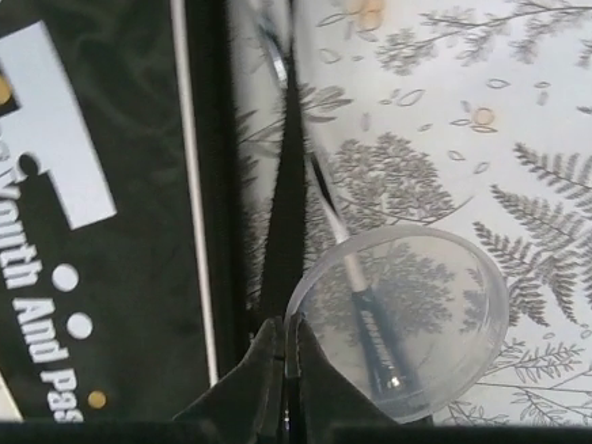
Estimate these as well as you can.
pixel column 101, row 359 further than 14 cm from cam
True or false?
True
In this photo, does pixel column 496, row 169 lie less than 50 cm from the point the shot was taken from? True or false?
True
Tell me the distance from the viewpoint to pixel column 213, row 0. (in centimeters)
Approx. 20.4 cm
